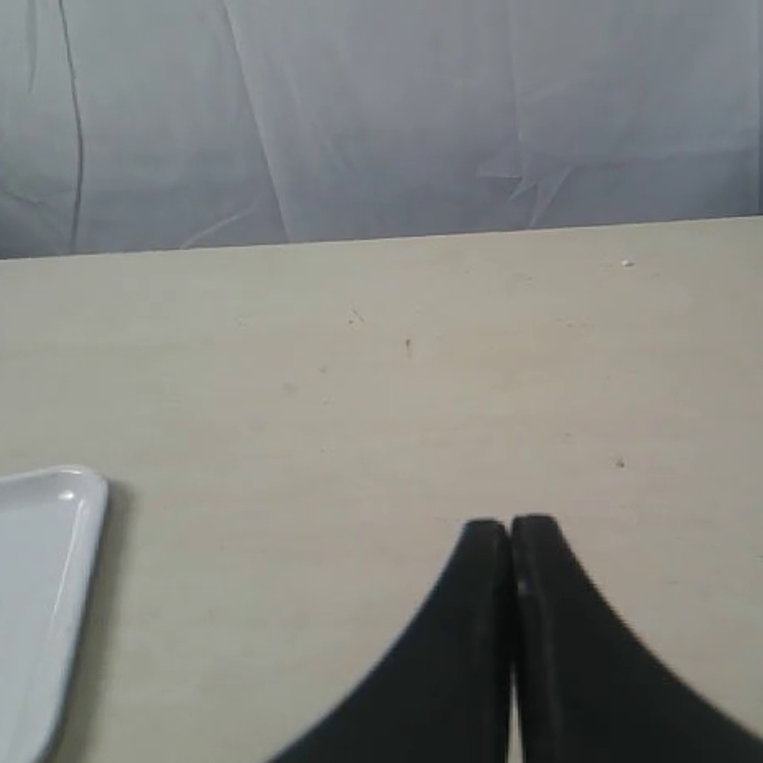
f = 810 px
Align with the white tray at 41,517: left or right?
left
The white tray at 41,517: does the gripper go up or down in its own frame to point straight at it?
down
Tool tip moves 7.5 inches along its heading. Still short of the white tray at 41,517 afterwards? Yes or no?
yes
